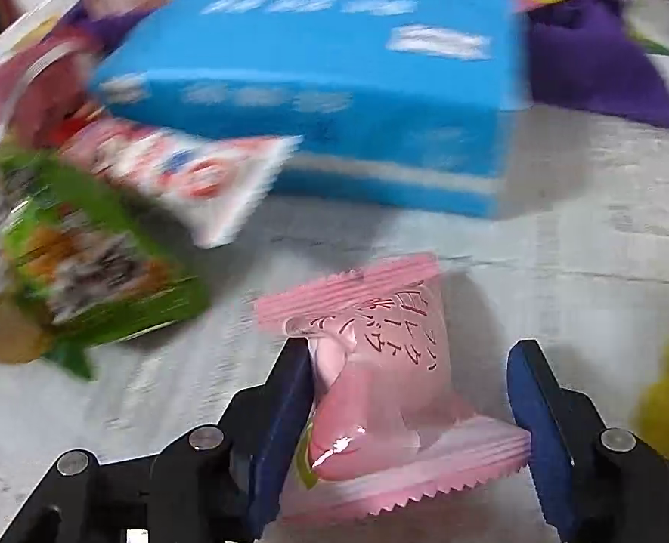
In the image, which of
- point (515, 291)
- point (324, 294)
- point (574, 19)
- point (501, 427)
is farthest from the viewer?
point (574, 19)

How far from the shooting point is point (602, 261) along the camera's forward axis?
0.142 meters

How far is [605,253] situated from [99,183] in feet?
0.555

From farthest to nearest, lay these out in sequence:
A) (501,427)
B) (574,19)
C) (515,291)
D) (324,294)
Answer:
(574,19) → (515,291) → (324,294) → (501,427)

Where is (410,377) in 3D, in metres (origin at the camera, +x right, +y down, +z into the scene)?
(0.016, 0.024, 0.100)

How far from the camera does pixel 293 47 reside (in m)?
0.134

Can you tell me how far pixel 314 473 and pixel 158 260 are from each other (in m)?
0.081

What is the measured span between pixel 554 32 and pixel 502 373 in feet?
0.488

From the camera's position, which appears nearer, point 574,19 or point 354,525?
point 354,525

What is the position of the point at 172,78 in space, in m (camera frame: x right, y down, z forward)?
(-0.056, -0.062, 0.140)

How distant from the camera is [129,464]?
0.259 ft

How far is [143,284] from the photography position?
13.5 centimetres

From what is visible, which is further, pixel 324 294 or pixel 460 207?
pixel 460 207

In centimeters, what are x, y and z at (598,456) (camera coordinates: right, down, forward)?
(4.4, 3.3, 6.6)

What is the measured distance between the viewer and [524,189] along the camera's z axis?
165mm

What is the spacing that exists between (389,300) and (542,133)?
0.121 m

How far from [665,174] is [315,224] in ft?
0.488

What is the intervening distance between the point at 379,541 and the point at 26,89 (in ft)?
0.811

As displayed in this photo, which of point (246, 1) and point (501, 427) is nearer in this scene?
point (501, 427)

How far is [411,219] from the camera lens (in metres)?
0.162

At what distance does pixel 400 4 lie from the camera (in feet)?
0.455

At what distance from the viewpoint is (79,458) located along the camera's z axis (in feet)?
0.240

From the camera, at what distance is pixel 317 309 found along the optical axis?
118 millimetres
